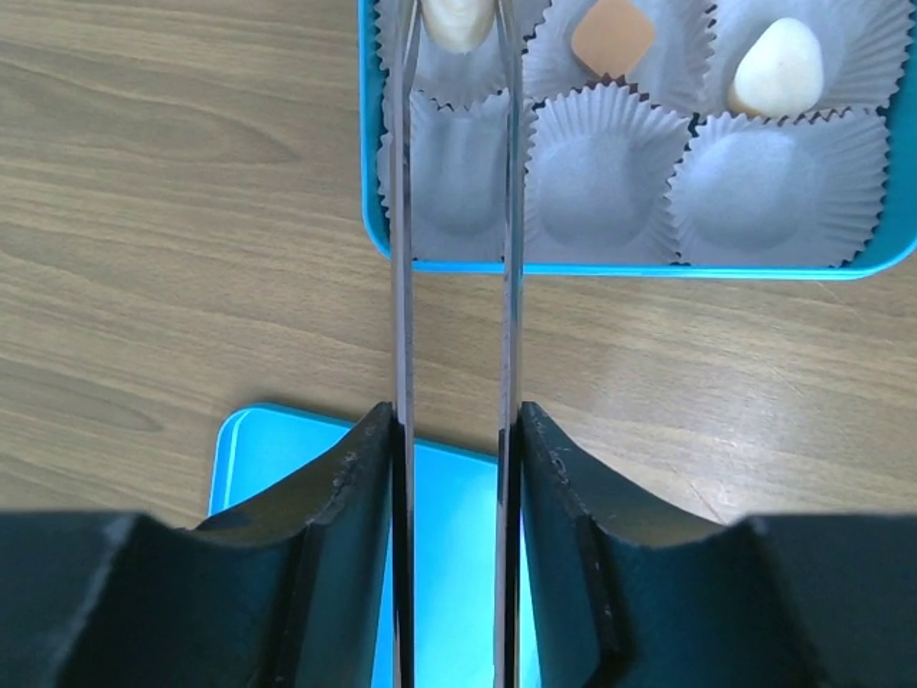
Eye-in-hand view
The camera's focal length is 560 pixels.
Query: Camera's-eye view: which sideways move, right or left, would risk hitting the tan chocolate near <615, 35>?
Result: Right.
Query: Sliding the camera sideways to centre the blue box near <616, 267>, which way should it move, left or right?
Result: Right.
